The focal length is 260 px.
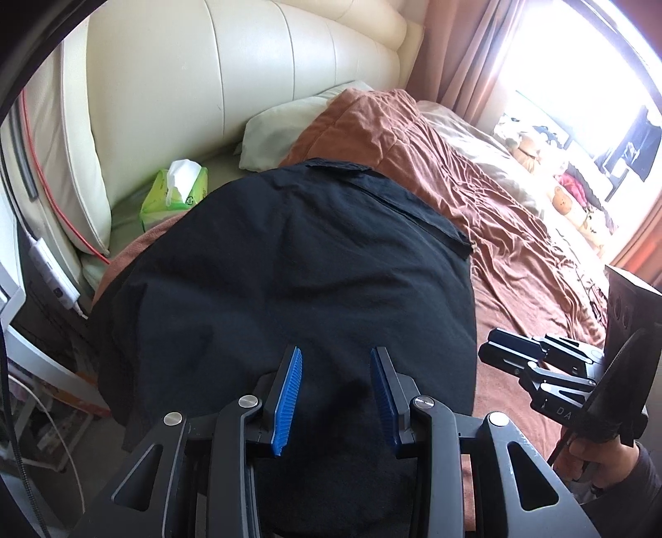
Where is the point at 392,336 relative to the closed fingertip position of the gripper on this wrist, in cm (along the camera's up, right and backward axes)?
(0.7, 3.4, -0.9)

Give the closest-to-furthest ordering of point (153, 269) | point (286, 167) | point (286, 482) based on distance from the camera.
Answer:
point (286, 482) < point (153, 269) < point (286, 167)

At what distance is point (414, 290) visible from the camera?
166 millimetres

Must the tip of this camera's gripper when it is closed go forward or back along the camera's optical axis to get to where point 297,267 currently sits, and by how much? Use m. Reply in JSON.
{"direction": "forward", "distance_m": 0.029}

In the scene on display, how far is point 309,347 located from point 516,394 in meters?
0.394

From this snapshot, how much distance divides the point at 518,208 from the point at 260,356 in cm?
100.8

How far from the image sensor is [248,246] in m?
0.162

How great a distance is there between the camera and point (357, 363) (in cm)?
12.5

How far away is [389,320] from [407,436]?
8.7 centimetres

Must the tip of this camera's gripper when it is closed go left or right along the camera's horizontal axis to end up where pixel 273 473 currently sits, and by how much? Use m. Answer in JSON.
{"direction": "left", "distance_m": 0.025}

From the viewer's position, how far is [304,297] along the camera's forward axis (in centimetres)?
14.8

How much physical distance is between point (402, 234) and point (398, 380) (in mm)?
144

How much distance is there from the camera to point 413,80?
107.0 cm

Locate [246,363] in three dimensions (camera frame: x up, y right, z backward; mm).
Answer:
(-36, -41, -114)

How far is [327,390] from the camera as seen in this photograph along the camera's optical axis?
116mm

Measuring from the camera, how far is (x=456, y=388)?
129 mm

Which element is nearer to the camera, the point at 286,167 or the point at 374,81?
the point at 286,167

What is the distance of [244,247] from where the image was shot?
161 millimetres

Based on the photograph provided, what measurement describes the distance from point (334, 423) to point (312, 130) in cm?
45.4

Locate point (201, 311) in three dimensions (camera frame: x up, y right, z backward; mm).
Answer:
(-13, -72, -128)

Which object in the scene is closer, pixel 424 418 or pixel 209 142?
pixel 424 418

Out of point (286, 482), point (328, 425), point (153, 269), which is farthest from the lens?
point (153, 269)

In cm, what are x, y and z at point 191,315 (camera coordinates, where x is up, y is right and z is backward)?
(-1.5, -7.7, -12.4)

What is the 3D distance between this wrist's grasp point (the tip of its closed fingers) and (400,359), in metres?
0.038

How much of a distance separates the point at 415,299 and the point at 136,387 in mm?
174

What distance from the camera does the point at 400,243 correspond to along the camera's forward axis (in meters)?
0.195

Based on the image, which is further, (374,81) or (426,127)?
(374,81)
